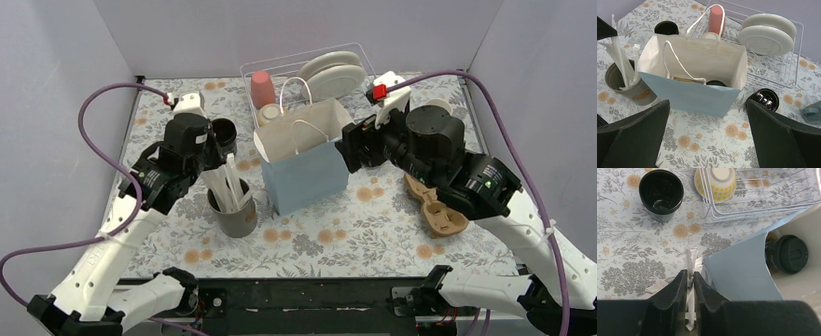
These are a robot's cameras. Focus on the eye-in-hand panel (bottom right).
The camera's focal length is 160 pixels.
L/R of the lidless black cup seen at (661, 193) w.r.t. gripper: Left.
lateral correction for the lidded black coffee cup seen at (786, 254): Right: 20.1 cm.
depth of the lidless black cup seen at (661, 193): 37.2 cm.
